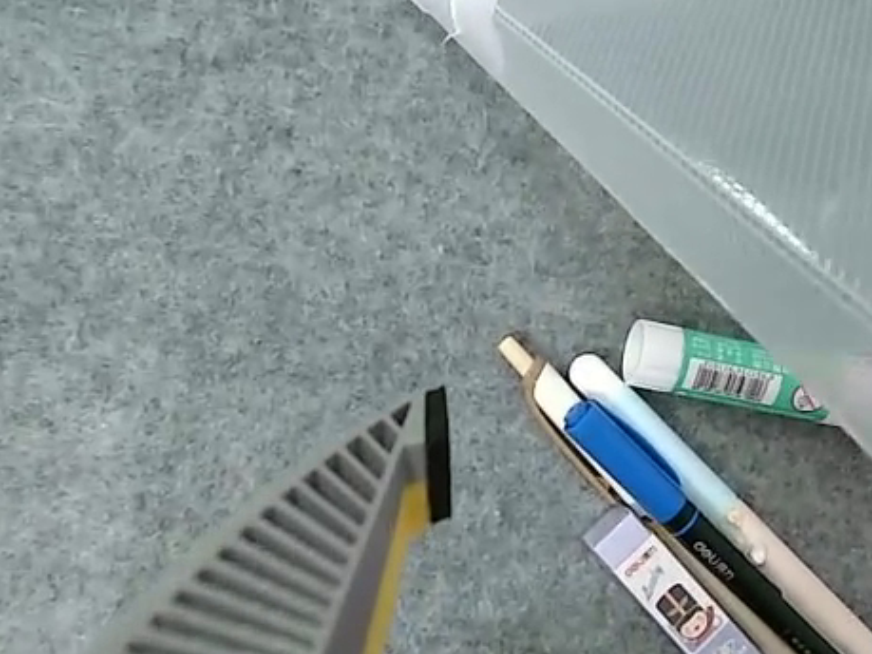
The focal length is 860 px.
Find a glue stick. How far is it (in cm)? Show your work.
Position in the image: (717, 369)
Edges: (723, 403), (736, 338)
Size in pixels = √((736 − 723)² + (403 − 338)²) = 66 px
Actual size ≈ 1.9 cm
Distance = focal length × actual size ÷ size in pixels = 860 × 1.9 ÷ 66 = 24.8 cm
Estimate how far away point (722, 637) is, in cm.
24.6
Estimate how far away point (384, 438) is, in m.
0.115
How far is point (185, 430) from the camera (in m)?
0.245
